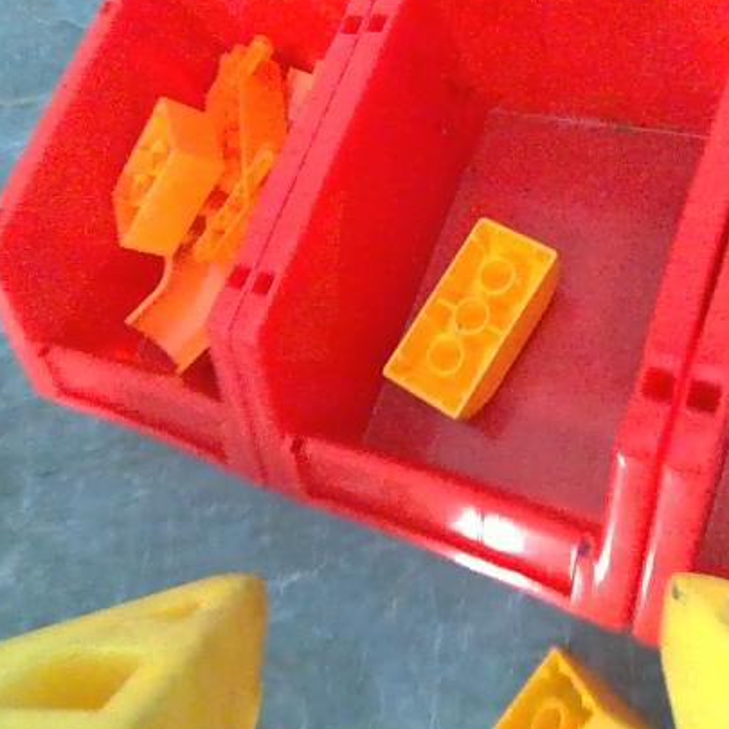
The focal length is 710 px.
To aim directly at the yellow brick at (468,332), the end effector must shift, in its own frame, down.
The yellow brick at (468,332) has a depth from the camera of 23.4 centimeters.
